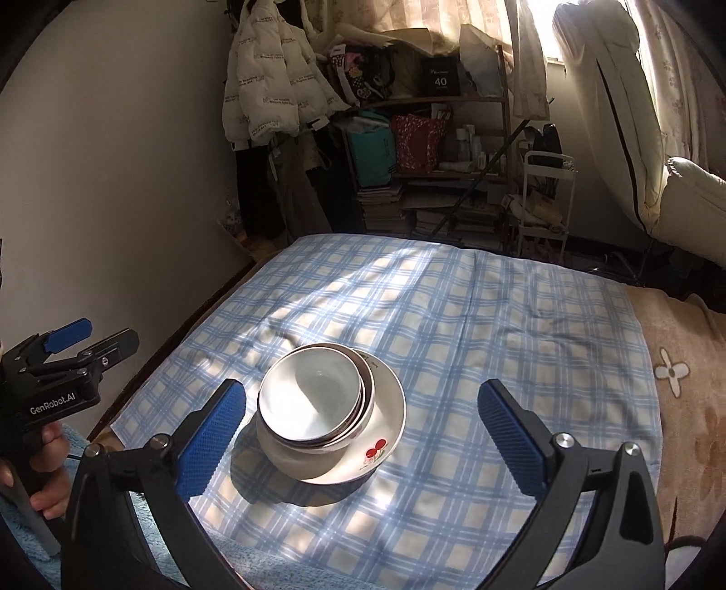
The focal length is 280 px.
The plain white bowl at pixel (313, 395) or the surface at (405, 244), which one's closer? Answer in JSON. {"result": "plain white bowl at pixel (313, 395)"}
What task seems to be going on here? Someone seems to be using hand-held grippers to stack or unstack dishes.
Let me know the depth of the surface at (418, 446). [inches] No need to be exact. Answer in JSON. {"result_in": 11}
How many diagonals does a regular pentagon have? A regular pentagon has five diagonals.
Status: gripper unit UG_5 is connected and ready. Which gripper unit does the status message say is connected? The connected gripper unit is UG_5.
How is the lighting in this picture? Bright light comes in from a window at the back, leaving sunny patches and fairly dark shadows around the room.
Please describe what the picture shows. A stack of bowls sits on a plate on a blue-and-white checked cloth, with black gripper jaws in front and cluttered shelves and hanging clothes behind.
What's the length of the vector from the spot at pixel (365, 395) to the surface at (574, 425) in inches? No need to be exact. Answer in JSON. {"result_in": 10}
